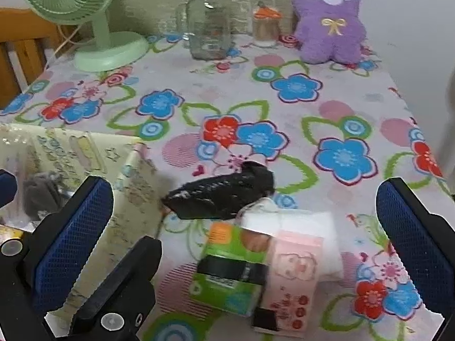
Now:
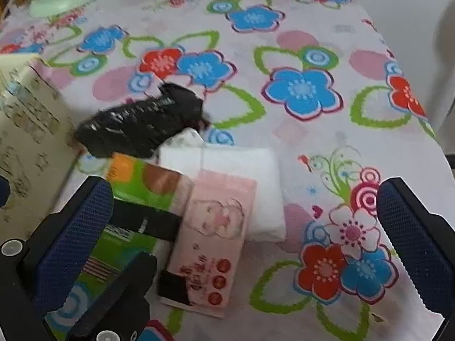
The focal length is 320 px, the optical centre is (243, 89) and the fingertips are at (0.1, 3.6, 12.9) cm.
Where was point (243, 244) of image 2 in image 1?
[316, 284]
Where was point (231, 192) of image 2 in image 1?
[305, 247]
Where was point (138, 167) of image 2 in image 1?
[235, 232]
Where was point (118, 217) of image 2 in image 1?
[222, 269]
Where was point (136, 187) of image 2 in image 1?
[236, 247]
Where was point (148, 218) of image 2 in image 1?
[248, 270]
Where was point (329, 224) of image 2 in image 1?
[373, 265]
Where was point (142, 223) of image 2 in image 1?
[244, 274]
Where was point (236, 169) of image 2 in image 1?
[307, 229]
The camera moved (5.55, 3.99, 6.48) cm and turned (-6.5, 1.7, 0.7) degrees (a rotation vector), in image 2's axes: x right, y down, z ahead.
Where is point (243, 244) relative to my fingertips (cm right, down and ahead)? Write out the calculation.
In image 1: (316, 284)
Lens distortion: too large to triangulate
Depth ≈ 17.9 cm
Right of the camera ≈ 0.0 cm
Down from the camera ≈ 9.5 cm
Offset = (right, down, depth) - fingertips = (0.0, 9.5, 17.9) - (0.1, 3.6, 12.9) = (-0.1, 5.9, 5.0) cm
If I closed now, would that point be between the fingertips? no
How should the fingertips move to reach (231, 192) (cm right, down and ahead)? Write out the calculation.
In image 1: (305, 247)
Lens distortion: too large to triangulate
Depth ≈ 20.0 cm
Right of the camera ≈ -0.8 cm
Down from the camera ≈ 6.7 cm
Offset = (right, down, depth) - fingertips = (-0.8, 6.7, 20.0) - (0.1, 3.6, 12.9) = (-0.9, 3.1, 7.1) cm
If I closed now, would that point be between the fingertips? no
